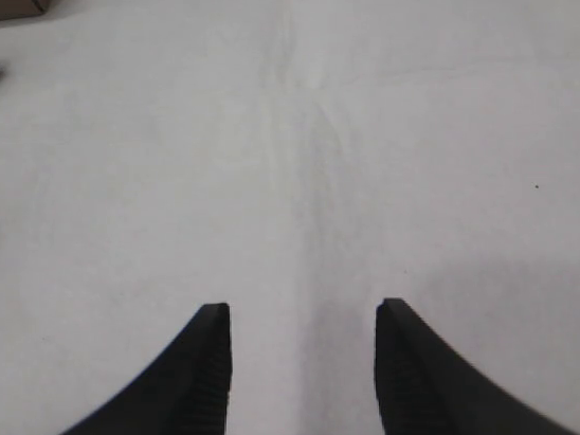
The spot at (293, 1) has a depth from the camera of 320 millimetres.
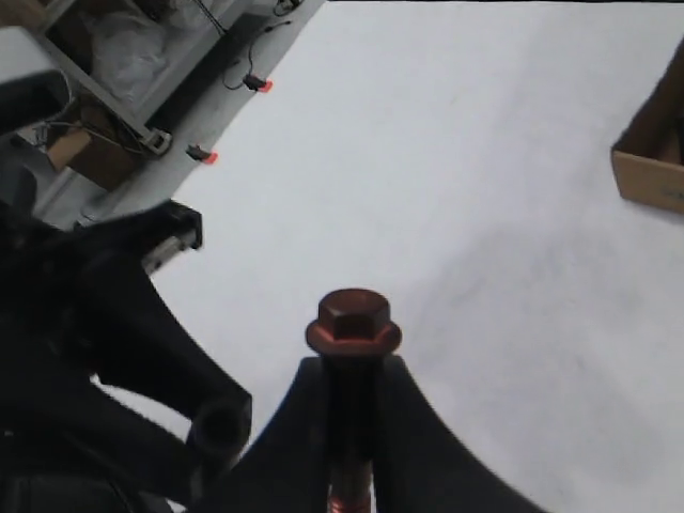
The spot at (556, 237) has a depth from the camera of 401 millimetres.
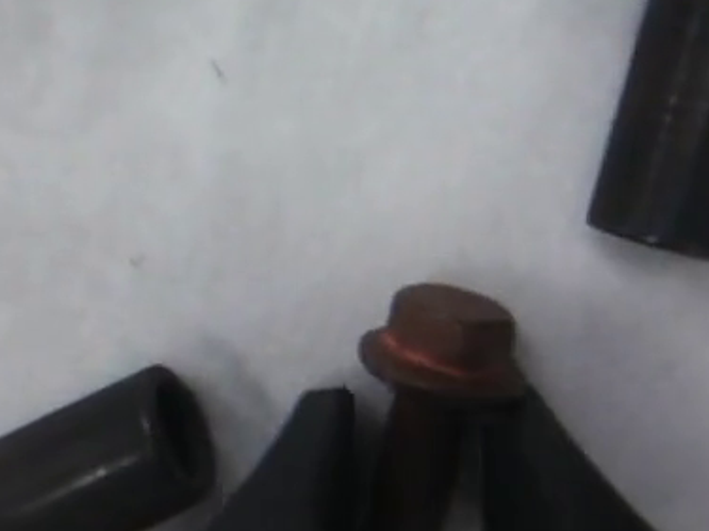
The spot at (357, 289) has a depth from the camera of 123 millimetres.
